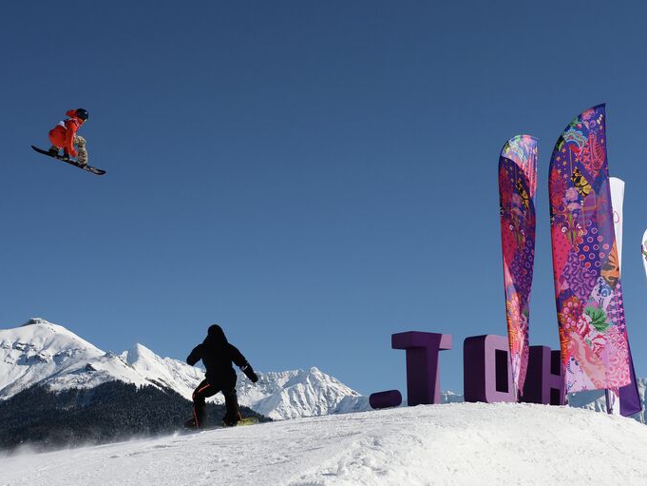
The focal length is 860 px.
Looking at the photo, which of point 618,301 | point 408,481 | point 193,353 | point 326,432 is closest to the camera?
point 408,481

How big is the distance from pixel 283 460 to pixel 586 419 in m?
7.10

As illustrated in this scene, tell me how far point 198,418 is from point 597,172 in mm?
11361

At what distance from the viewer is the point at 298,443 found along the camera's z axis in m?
12.9

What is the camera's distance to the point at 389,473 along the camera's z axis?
415 inches

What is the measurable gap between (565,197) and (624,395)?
16.1 ft

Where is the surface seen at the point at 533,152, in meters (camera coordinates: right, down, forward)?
(5.41, -2.33, 22.11)

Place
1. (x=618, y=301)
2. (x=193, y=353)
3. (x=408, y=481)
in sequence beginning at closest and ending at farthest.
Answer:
(x=408, y=481), (x=193, y=353), (x=618, y=301)

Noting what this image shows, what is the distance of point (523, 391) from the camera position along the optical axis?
70.4 feet

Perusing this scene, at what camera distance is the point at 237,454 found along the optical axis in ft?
41.8

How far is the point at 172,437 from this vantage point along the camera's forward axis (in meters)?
16.0

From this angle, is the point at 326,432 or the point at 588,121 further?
the point at 588,121

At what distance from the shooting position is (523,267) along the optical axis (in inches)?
834

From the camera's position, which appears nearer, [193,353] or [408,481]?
[408,481]

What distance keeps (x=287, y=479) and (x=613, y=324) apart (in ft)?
40.7

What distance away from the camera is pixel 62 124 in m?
19.6

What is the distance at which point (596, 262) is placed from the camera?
20663 millimetres

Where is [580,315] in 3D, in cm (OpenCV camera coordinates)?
(613, 173, 2052)

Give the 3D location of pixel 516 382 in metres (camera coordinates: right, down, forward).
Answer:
(4.57, 3.31, 20.34)

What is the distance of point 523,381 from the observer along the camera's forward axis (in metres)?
20.6

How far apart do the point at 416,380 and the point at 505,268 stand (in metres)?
3.50

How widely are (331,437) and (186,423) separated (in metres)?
5.38

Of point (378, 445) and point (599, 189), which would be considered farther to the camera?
point (599, 189)
